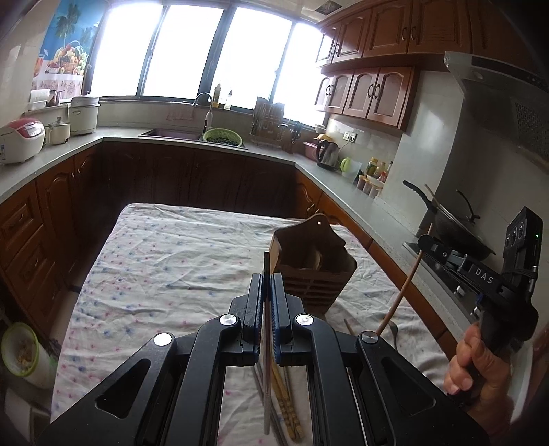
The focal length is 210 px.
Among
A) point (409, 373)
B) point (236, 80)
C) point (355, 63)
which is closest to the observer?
point (409, 373)

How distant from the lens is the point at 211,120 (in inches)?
61.82

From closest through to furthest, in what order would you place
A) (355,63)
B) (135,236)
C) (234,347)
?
(234,347)
(135,236)
(355,63)

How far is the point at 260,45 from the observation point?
1531 millimetres

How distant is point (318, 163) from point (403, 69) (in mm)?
999

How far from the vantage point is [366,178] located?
122.6cm

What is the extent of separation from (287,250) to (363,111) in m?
1.267

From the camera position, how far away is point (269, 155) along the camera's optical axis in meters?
1.418

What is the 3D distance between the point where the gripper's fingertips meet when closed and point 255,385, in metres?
0.223

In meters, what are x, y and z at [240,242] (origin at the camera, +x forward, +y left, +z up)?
(0.540, 0.062, -0.045)

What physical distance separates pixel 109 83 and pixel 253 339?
8.127 ft

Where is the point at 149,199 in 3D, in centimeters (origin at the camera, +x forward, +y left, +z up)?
(136.9, 83.3, 18.6)

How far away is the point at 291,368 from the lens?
10.90 inches

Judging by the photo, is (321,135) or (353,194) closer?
(353,194)

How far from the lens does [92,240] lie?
1.150 meters

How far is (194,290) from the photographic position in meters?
0.368

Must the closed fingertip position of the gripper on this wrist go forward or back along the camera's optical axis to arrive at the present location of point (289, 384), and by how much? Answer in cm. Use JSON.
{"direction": "forward", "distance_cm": 11.9}

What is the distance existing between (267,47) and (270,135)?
1003 mm

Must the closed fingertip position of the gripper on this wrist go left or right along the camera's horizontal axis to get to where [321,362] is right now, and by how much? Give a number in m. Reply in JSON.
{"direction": "right", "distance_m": 0.017}

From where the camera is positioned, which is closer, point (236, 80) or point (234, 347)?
point (234, 347)

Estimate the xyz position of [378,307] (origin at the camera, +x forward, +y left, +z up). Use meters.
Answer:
(0.437, -0.281, -0.203)

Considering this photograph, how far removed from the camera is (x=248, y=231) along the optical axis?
0.596m

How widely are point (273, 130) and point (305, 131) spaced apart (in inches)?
15.04

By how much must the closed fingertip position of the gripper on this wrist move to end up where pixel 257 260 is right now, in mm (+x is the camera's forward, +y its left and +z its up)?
(366, 15, -49)

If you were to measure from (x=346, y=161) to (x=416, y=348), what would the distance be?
128.7cm

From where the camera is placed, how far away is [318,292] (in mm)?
359

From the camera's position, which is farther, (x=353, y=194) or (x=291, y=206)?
(x=291, y=206)
